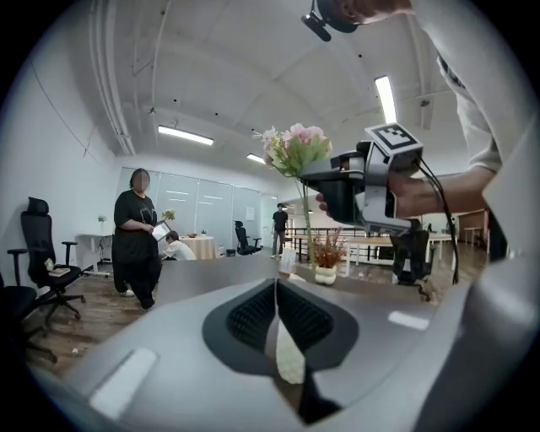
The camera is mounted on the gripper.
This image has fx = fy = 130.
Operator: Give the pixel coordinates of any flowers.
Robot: (295, 148)
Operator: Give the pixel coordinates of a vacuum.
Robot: I can't see the vacuum here.
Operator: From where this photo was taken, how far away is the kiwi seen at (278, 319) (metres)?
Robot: I can't find the kiwi in this picture.
